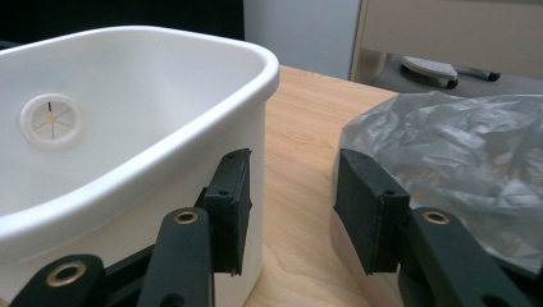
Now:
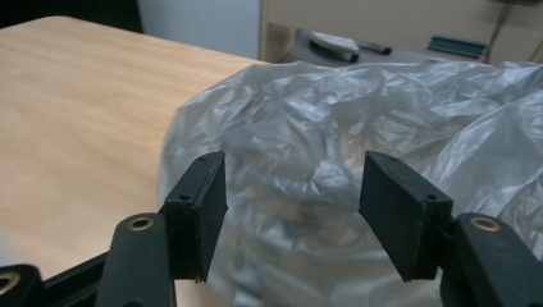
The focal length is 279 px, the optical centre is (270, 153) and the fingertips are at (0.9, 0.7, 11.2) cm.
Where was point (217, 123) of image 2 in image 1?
[371, 142]
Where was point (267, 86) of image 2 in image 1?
[410, 113]
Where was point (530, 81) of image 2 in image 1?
out of view
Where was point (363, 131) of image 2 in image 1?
[511, 161]
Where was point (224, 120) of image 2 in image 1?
[378, 141]
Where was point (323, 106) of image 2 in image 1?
[475, 135]
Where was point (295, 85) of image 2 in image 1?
[438, 113]
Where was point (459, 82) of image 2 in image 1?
out of view
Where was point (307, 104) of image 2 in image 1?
[463, 131]
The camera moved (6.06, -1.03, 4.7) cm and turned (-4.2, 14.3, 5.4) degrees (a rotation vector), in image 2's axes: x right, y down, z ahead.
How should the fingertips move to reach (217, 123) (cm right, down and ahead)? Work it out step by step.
Match in image 1: (371, 142)
Lens distortion: small
With the camera's turn undone = (371, 142) rotated by (4.2, -14.3, -5.4) degrees = (295, 117)
Shift in x = 295 - 217 = 78 px
Pixels from centre = 295 - 270 = 25 px
Depth = (focal length × move right - pixels from centre × move ahead) / shift = (279 × 6.06 - 25 × 4.7) / 78 = (1690.74 - 117.5) / 78 = 1573.24 / 78 = 20.2 cm
Right of the camera = (x - centre x) × depth / focal length = (217 - 270) × 20.2 / 279 = -3.8 cm
Down from the camera = (y - centre y) × depth / focal length = (123 - 153) × 20.2 / 279 = -2.2 cm
From the fingertips = (right, down, depth) - fingertips = (-3.8, -2.2, 20.2) - (0.9, 0.7, 11.2) = (-4.7, -2.9, 9.0) cm
Between the fingers? no
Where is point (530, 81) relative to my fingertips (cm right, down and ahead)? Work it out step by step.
Match in image 1: out of view, so can't triangulate
Estimated depth ≈ 17.5 cm
Right of the camera = (x - centre x) × depth / focal length = (530 - 270) × 17.5 / 279 = 16.3 cm
Down from the camera = (y - centre y) × depth / focal length = (81 - 153) × 17.5 / 279 = -4.5 cm
From the fingertips = (right, down, depth) - fingertips = (16.3, -4.5, 17.5) - (0.9, 0.7, 11.2) = (15.4, -5.2, 6.3) cm
Between the fingers? no
